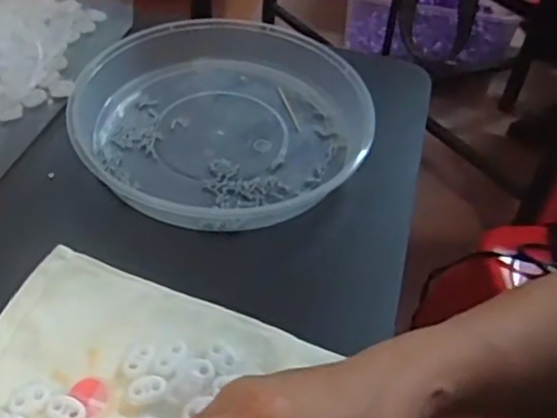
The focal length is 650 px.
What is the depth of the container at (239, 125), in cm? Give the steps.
Edges: (65, 125), (375, 125)
Real span ~ 25.1 cm
Span in the image = 375 - 65 = 310 px
Distance = focal length * real span / span in the image = 650 * 25.1 / 310 = 52.6 cm
